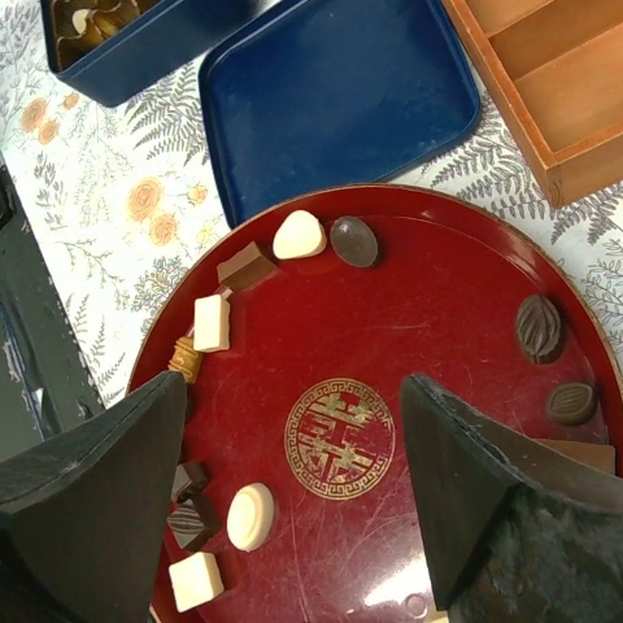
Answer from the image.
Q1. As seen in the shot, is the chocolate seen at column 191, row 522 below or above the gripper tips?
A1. In the shot, the chocolate seen at column 191, row 522 is below the gripper tips.

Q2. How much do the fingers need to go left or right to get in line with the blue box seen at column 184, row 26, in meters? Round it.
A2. 0.09 meters to the left, roughly.

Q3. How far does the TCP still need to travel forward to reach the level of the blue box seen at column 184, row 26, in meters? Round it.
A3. 0.38 meters or so.

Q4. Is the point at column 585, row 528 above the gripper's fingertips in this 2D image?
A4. No.

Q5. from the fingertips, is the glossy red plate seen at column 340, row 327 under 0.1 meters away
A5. no

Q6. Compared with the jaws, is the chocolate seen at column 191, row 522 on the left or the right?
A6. That's left.

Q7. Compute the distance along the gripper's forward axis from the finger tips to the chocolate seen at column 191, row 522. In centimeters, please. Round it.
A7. 4 centimeters ahead.

